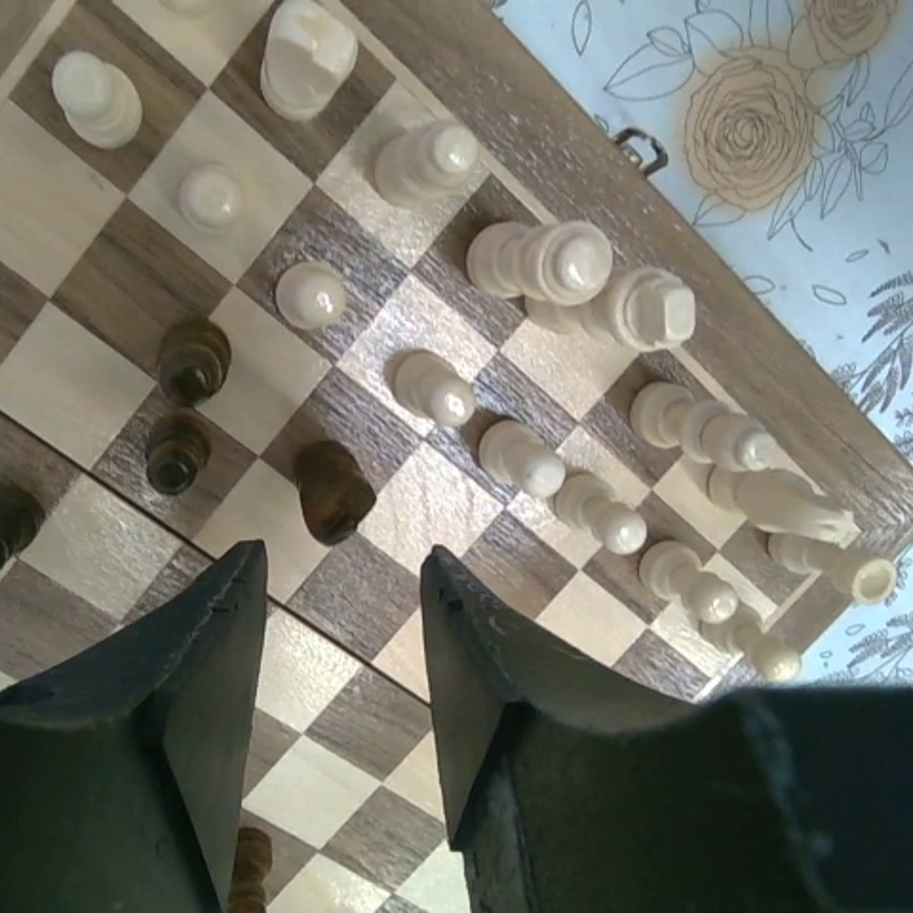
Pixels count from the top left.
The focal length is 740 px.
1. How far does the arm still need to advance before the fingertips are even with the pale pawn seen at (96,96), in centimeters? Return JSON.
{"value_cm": 5.9}
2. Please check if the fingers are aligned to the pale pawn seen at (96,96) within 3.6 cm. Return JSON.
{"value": false}
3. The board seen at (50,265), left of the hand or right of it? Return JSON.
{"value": "left"}
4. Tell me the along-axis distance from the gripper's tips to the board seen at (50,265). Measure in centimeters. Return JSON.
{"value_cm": 6.1}
